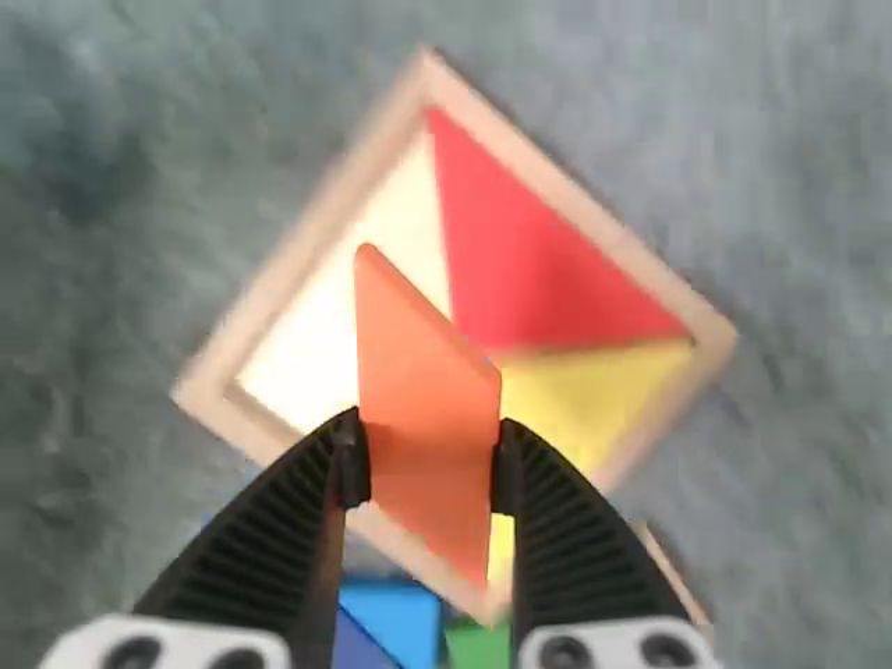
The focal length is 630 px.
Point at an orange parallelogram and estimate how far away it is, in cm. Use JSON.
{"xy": [425, 397], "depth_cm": 12.0}
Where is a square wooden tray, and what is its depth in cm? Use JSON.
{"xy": [300, 254], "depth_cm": 17.8}
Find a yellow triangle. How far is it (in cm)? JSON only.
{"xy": [600, 397], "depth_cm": 19.3}
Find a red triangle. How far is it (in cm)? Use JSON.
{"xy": [537, 266], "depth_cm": 18.0}
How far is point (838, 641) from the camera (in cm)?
21.8
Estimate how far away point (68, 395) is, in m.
0.192
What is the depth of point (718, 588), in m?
0.213
